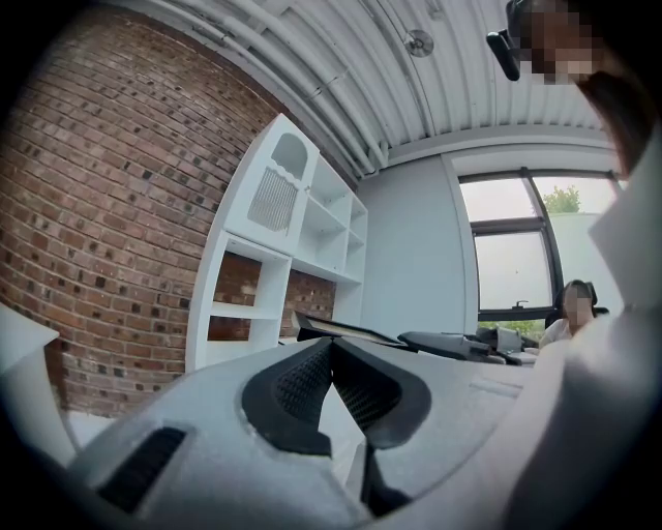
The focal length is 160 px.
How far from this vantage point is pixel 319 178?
979 millimetres

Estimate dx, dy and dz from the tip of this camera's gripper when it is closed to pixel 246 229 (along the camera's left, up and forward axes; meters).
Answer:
(0.290, 0.166, 0.363)

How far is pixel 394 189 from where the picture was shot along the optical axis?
156.6cm

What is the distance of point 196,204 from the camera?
559 millimetres

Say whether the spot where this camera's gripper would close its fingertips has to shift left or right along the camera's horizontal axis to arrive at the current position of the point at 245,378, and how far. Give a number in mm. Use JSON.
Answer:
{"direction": "left", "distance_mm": 46}

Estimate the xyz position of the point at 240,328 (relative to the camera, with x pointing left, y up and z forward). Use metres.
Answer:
(0.482, -0.346, 0.718)

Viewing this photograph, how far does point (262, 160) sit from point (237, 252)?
1.284ft

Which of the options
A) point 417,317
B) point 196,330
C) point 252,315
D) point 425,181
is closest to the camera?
point 196,330

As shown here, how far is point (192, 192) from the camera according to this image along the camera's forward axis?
540 millimetres

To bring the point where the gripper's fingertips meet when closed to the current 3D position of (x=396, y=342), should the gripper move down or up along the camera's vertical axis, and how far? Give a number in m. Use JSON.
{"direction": "down", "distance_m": 0.042}

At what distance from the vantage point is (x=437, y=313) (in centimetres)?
107.4

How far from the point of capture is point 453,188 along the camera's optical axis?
119.9 centimetres

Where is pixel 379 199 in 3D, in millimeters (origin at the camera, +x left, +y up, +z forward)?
(-530, 720, 1645)

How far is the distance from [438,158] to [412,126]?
45.5 cm

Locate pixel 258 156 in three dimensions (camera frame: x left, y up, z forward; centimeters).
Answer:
(28.1, 40.5, 49.4)

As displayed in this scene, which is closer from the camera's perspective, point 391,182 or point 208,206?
point 208,206

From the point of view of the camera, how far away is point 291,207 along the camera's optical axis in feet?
2.095

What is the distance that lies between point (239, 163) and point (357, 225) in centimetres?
99.2

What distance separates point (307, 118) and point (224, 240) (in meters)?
1.392

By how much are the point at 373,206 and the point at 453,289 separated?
115.1 centimetres

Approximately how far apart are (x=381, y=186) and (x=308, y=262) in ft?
4.822

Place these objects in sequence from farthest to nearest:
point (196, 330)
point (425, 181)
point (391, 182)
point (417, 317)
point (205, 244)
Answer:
point (391, 182), point (425, 181), point (417, 317), point (205, 244), point (196, 330)

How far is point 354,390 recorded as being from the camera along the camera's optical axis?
7.8 centimetres

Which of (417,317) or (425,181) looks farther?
(425,181)

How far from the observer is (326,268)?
32.87 inches

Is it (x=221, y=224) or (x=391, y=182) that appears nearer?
(x=221, y=224)

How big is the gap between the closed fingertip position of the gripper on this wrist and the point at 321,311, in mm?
1197
